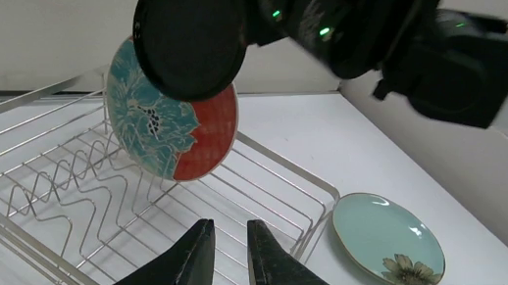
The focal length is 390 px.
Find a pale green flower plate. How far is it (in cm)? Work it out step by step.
Location: (383, 237)
Endpoints: (336, 207), (442, 277)
Apparent size = √((442 - 336)² + (277 - 207)²) = 127 px
Physical size ≈ 19.4 cm
Distance from the camera = focal length × physical size / apparent size = 390 × 19.4 / 127 = 59.6 cm
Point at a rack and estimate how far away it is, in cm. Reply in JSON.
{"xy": [35, 168], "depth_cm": 53.4}
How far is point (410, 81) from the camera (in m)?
0.240
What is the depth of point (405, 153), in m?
0.890
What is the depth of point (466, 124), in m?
0.249
